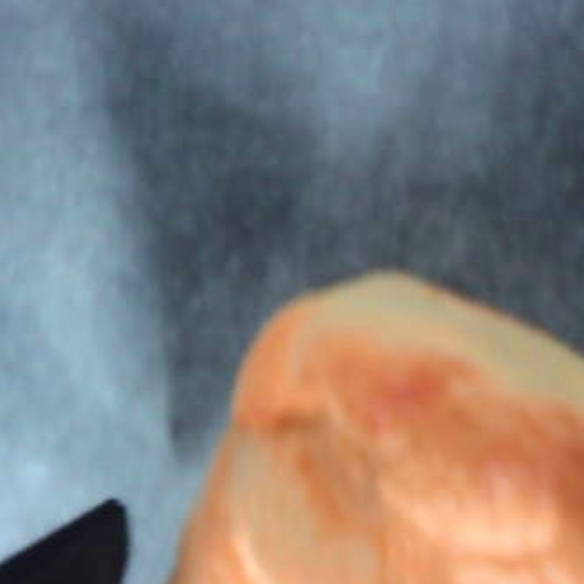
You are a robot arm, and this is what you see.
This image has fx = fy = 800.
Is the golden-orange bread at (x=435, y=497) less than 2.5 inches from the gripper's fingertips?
Yes.

